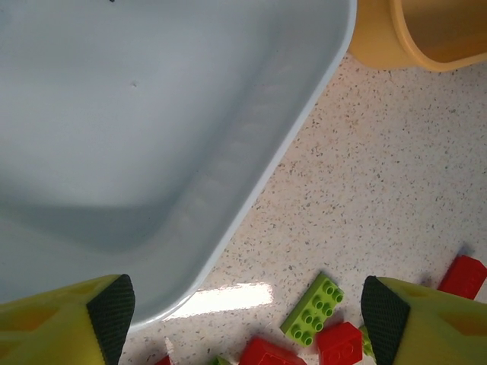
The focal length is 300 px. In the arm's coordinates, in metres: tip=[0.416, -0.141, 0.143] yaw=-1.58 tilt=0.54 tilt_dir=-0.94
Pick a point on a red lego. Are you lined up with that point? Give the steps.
Red lego: at (466, 275)
Where the gripper would land: (170, 204)
Offset right in the image ≈ 0.336 m
Offset up in the image ≈ -0.116 m
Image right, in the arm's axes = (cos(yaw), sin(yaw)) = (cos(-1.58), sin(-1.58)) = (-0.009, -1.000)
Image up, in the arm's axes = (-sin(yaw), cos(yaw)) = (1.000, -0.009)
Move = offset right × image right + offset up × image up = 0.336 × (-0.009, -1.000) + (-0.116) × (1.000, -0.009) = (-0.119, -0.335) m
Target = tip + move = (0.416, -0.141) + (-0.119, -0.335) = (0.297, -0.476) m
Distance to move = √((-0.119)² + (-0.335)²) = 0.356 m
Lined up (within 0.02 m)? 0.356 ≥ 0.02, so no
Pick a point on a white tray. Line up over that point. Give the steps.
White tray: at (153, 113)
Where the gripper would land: (170, 204)
Offset right in the image ≈ -0.009 m
Offset up in the image ≈ 0.063 m
Image right, in the arm's axes = (cos(yaw), sin(yaw)) = (cos(-1.58), sin(-1.58)) = (-0.009, -1.000)
Image up, in the arm's axes = (-sin(yaw), cos(yaw)) = (1.000, -0.009)
Move = offset right × image right + offset up × image up = -0.009 × (-0.009, -1.000) + 0.063 × (1.000, -0.009) = (0.063, 0.008) m
Target = tip + move = (0.416, -0.141) + (0.063, 0.008) = (0.479, -0.133) m
Distance to move = √(0.063² + 0.008²) = 0.064 m
Lined up before the move (within 0.02 m)? 0.064 ≥ 0.02, so no
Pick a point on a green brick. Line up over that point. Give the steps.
Green brick: at (315, 307)
Where the gripper would land: (170, 204)
Offset right in the image ≈ 0.123 m
Offset up in the image ≈ -0.105 m
Image right, in the arm's axes = (cos(yaw), sin(yaw)) = (cos(-1.58), sin(-1.58)) = (-0.009, -1.000)
Image up, in the arm's axes = (-sin(yaw), cos(yaw)) = (1.000, -0.009)
Move = offset right × image right + offset up × image up = 0.123 × (-0.009, -1.000) + (-0.105) × (1.000, -0.009) = (-0.106, -0.122) m
Target = tip + move = (0.416, -0.141) + (-0.106, -0.122) = (0.310, -0.263) m
Distance to move = √((-0.106)² + (-0.122)²) = 0.162 m
Lined up before the move (within 0.02 m)? 0.162 ≥ 0.02, so no
